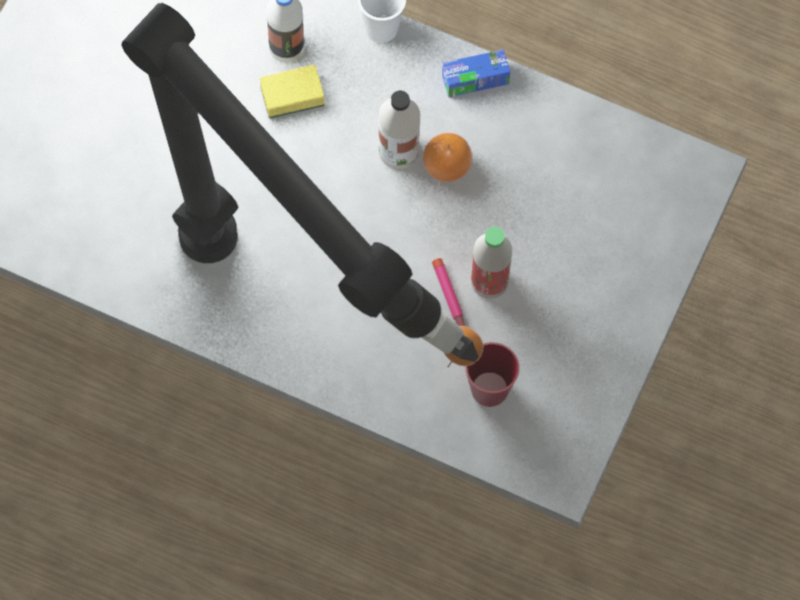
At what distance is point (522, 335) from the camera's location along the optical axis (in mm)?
4448

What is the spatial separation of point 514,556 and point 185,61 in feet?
5.07

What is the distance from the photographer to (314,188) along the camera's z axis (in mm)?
3917

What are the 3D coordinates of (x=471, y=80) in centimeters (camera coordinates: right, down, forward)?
(11.5, -35.3, 456.5)

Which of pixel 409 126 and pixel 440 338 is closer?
pixel 440 338

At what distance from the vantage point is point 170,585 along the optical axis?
201.55 inches

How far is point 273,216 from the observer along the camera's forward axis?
177.92 inches

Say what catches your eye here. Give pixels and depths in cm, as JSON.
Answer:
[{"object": "marker", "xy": [448, 291], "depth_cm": 445.5}]

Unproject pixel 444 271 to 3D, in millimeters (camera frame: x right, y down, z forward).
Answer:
(70, -45, 4469)

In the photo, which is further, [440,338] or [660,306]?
[660,306]

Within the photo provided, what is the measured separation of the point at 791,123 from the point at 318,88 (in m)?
1.28

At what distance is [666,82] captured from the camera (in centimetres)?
551.7

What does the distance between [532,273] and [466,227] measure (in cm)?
13.0

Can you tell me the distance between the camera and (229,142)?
3.92 m

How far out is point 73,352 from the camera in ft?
17.35

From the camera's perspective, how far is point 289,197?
3909 mm

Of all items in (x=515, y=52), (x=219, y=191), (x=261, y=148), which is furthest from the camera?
(x=515, y=52)

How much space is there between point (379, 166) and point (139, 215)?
0.39 metres
